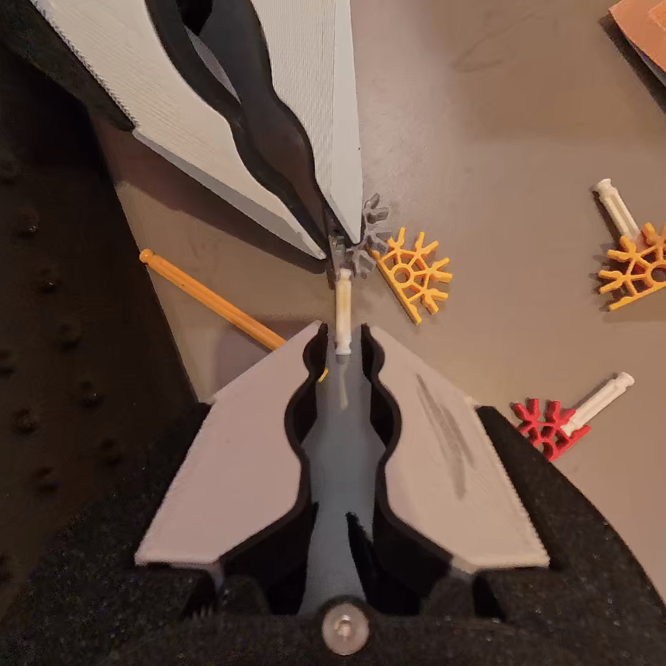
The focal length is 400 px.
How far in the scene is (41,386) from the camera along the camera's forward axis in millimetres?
142

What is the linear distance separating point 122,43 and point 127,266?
7.7 cm

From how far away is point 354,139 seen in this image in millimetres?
121

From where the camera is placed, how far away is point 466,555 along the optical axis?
0.06 m

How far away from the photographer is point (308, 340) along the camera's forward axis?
12.1 cm

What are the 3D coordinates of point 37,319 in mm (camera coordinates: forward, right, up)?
(147, -103, 4)

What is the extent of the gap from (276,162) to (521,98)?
4.15 inches

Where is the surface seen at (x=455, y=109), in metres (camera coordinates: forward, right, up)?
(0.176, 0.052, 0.091)

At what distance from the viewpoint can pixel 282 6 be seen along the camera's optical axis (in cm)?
10.0

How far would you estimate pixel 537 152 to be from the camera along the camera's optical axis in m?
0.17

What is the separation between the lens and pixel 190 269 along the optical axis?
16.9 centimetres

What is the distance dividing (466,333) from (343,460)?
0.07 metres

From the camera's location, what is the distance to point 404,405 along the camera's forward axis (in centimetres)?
9.4

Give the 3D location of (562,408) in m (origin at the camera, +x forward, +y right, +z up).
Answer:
(0.149, 0.089, -0.030)

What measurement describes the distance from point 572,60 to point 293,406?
0.19m

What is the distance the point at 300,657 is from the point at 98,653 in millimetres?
27

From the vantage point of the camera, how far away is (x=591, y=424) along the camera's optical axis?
0.15m
